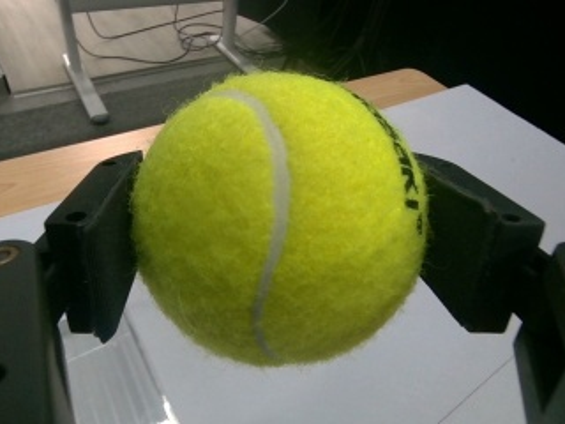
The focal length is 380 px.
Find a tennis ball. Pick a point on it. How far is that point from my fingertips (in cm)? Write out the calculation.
Where the fingertips would meet: pixel (263, 195), depth ≈ 10.8 cm
Tennis ball: pixel (279, 200), depth ≈ 7.4 cm
Forward = object depth − fingertip depth = 7.4 − 10.8 = -3.4 cm
Right of the fingertips ≈ 0.2 cm
Down from the fingertips ≈ 0.2 cm
Total distance = √(forward² + right² + down²) = √((-3.4)² + 0.2² + 0.2²) = 3.4 cm
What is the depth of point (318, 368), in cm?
26.8
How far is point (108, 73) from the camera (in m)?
1.789
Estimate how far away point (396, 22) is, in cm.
147.6
